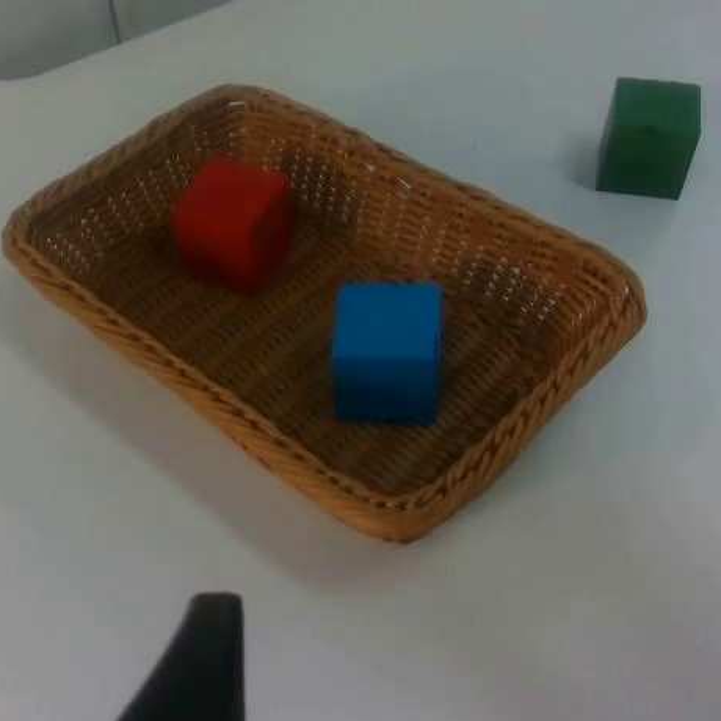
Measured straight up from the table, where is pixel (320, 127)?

6.1 cm

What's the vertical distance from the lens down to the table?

39.6 cm

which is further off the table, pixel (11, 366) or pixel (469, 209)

pixel (469, 209)

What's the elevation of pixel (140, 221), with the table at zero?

2.1 cm

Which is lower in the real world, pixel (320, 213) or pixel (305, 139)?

pixel (320, 213)

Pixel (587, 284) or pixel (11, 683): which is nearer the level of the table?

pixel (11, 683)

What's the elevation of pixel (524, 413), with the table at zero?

6.1 cm

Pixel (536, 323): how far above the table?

2.1 cm

